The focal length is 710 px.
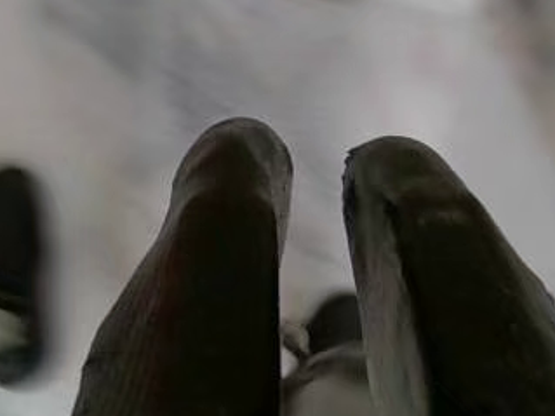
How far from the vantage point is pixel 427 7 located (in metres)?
0.64

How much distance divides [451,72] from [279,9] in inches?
6.71

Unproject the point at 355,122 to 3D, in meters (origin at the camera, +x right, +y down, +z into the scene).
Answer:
(0.071, -0.079, 0.643)

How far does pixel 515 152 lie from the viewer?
2.125 ft

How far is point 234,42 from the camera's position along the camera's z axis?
63.7cm

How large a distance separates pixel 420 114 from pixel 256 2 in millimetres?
183

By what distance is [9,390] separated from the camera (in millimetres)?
653

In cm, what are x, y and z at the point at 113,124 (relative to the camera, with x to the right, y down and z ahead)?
(-15.2, -7.7, 64.0)

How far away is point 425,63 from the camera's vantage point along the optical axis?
25.29 inches

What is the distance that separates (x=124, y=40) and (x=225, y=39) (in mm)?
93

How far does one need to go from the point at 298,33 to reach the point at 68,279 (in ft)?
1.01

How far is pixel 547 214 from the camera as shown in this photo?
651 millimetres

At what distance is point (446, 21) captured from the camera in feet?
2.11

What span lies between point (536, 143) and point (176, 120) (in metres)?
0.33

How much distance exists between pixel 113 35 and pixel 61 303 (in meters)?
0.25

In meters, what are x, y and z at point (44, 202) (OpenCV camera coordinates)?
(-0.215, -0.006, 0.645)

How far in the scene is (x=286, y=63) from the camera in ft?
2.10

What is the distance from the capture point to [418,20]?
641mm
